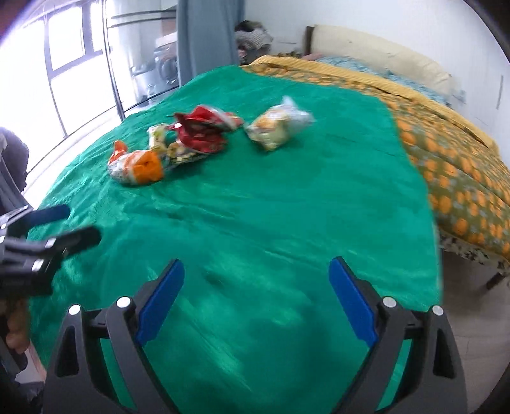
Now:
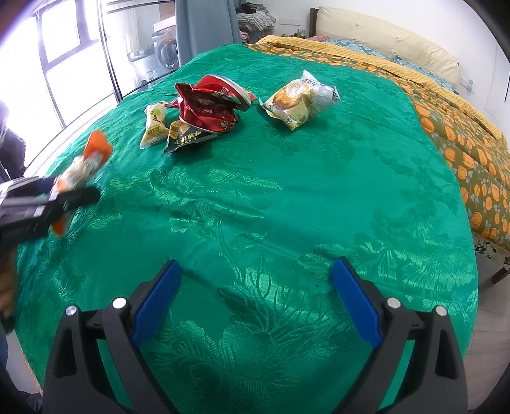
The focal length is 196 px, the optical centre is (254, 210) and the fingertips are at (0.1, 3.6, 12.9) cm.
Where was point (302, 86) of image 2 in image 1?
[279, 112]
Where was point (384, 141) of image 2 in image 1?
[356, 156]
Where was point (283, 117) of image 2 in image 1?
[263, 139]
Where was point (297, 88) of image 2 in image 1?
[276, 114]
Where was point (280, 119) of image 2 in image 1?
[261, 141]
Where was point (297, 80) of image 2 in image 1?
[276, 106]
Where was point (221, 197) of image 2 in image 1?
[209, 205]
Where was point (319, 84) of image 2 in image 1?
[295, 109]
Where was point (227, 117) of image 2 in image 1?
[216, 139]
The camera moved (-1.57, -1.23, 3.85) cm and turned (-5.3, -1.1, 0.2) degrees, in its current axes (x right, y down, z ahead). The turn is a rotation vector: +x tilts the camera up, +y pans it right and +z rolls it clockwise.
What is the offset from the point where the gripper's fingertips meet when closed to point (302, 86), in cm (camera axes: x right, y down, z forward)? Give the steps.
In image 1: (279, 112)
Lens distortion: too large to triangulate
Depth ≈ 19.7 cm
Right of the camera ≈ 5.7 cm
Down from the camera ≈ -14.9 cm
Offset = (right, down, depth) − fingertips = (5.7, -14.9, 19.7) − (0.1, 3.6, 12.9) = (5.6, -18.5, 6.8) cm
If I closed now, would that point be between the fingertips? no
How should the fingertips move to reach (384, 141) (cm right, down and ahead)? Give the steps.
In image 1: (356, 156)
Lens distortion: too large to triangulate
Depth ≈ 20.1 cm
Right of the camera ≈ 16.7 cm
Down from the camera ≈ -8.9 cm
Offset = (right, down, depth) − fingertips = (16.7, -8.9, 20.1) − (0.1, 3.6, 12.9) = (16.6, -12.5, 7.2) cm
If I closed now, would that point be between the fingertips? no
